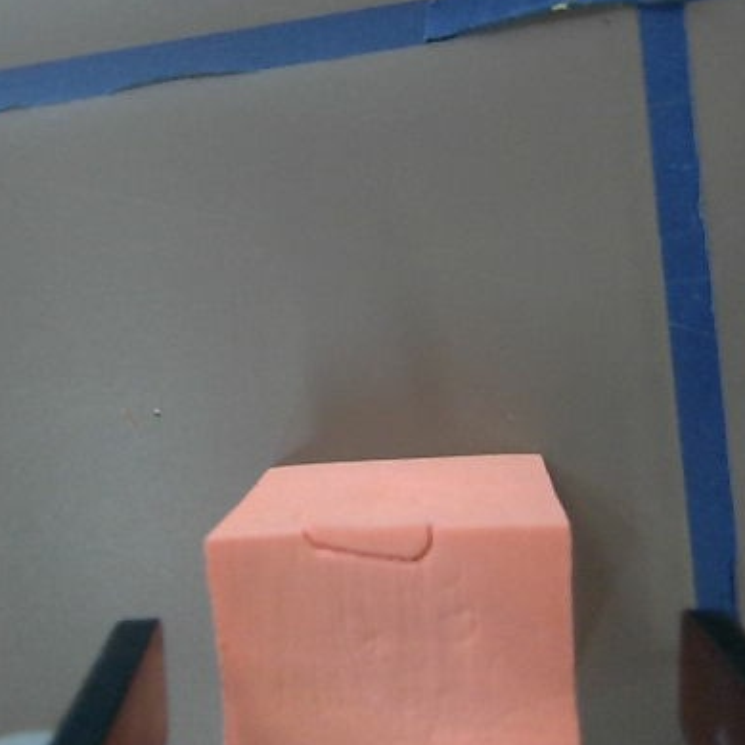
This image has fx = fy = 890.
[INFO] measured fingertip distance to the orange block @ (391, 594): 2.7 cm
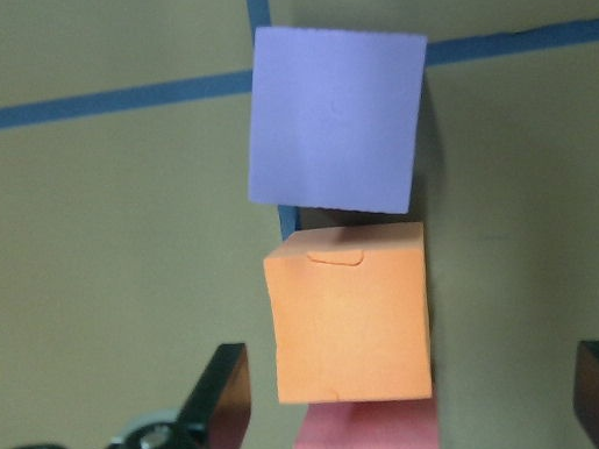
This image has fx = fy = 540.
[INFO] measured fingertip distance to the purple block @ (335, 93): 8.5 cm
